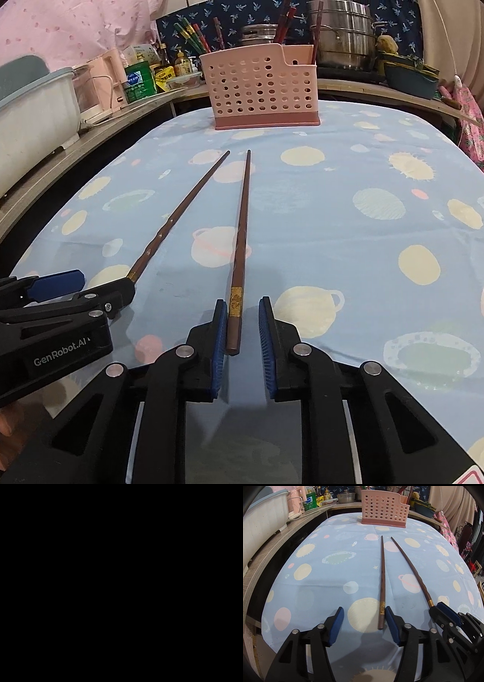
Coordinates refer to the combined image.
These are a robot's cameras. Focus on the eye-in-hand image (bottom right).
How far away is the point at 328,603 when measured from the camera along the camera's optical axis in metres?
0.130

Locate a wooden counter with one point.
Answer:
[288, 531]

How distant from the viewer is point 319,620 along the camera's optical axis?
114 millimetres

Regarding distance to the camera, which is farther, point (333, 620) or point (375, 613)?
point (375, 613)

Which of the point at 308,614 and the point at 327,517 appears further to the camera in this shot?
the point at 327,517

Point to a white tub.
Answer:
(262, 517)

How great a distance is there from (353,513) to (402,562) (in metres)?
0.459

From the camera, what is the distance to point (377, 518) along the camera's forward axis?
0.284 meters

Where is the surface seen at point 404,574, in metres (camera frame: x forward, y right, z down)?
(0.160, 0.075, -0.017)

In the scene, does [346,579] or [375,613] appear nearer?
[375,613]

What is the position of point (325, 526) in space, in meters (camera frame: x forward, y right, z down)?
(0.311, -0.162, -0.241)

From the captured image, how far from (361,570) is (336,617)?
98 millimetres

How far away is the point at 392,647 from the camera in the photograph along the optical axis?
9.4 cm

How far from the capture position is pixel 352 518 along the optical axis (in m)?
0.360

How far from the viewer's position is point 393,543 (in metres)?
0.219

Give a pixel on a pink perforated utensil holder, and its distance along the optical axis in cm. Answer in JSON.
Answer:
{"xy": [382, 508], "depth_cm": 24.7}

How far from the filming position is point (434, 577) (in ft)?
0.514

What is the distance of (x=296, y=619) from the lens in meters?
0.111

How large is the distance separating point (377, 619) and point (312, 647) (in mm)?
90

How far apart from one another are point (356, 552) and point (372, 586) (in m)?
0.094
